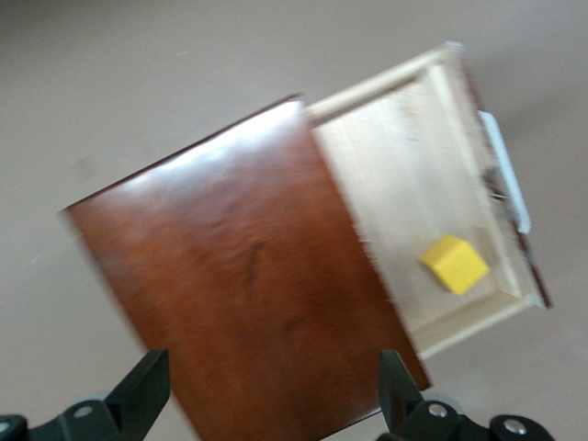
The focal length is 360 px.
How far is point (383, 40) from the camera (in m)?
0.53
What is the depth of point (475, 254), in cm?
42.3
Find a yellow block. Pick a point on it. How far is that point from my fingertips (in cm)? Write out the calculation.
Where the fingertips would meet: at (274, 359), depth: about 16.4 cm
Yellow block: at (454, 261), depth: about 42.2 cm
Forward = object depth - fingertip depth = 42.2 - 16.4 = 25.8 cm
Right of the fingertips: about 19.8 cm
Down from the fingertips: about -1.8 cm
Distance = sqrt(forward^2 + right^2 + down^2) = sqrt(25.8^2 + 19.8^2 + (-1.8)^2) = 32.6 cm
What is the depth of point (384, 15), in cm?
52.8
